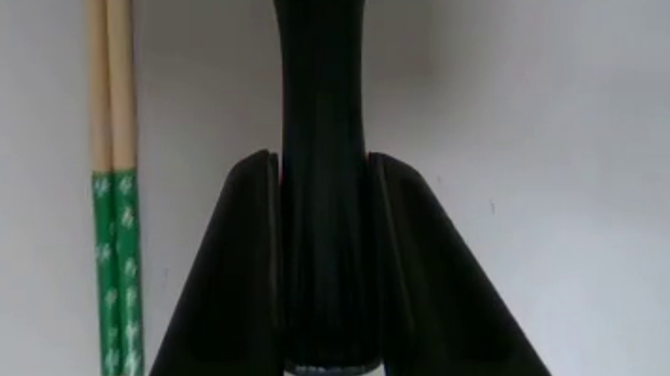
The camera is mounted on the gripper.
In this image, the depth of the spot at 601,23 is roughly 208 mm.
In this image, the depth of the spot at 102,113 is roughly 194 mm.
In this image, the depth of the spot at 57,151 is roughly 202 mm.
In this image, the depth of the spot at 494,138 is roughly 212 mm.
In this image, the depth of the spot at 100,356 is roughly 208 mm.
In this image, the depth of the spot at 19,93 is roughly 197 mm.
